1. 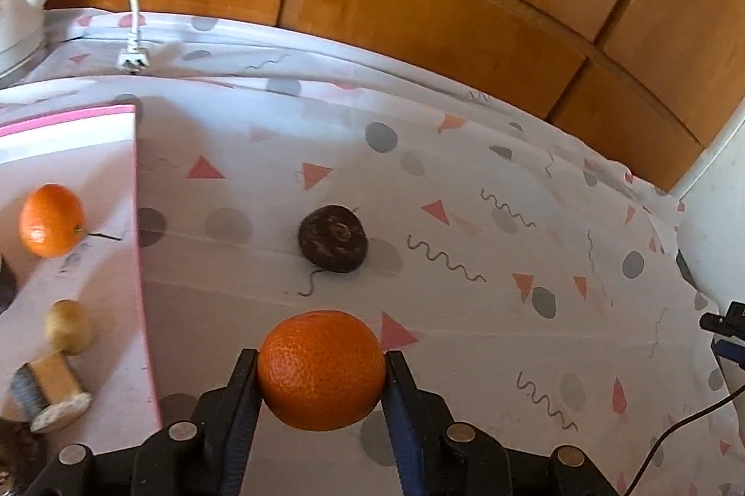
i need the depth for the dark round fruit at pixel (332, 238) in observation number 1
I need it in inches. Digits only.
8.6
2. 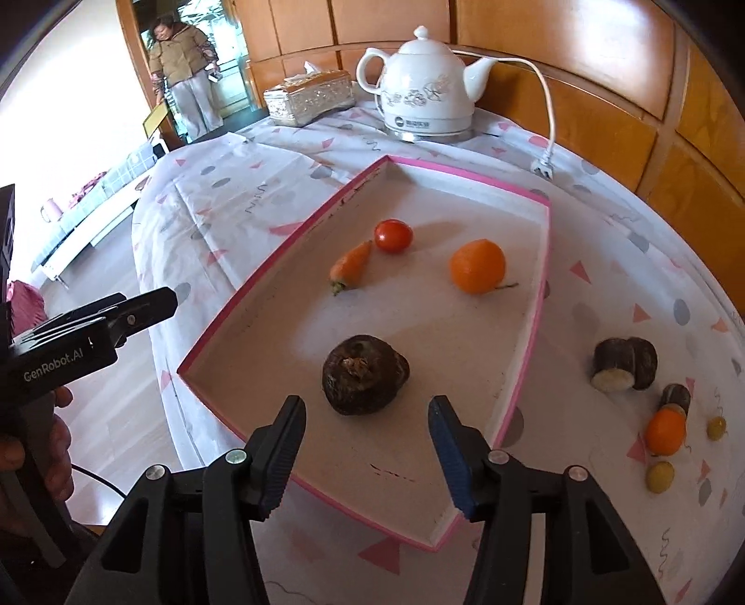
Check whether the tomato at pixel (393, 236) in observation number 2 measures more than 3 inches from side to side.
no
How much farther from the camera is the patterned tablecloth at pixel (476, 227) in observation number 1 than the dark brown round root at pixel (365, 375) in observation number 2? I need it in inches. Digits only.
5.9
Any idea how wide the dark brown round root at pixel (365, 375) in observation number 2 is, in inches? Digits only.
1.7
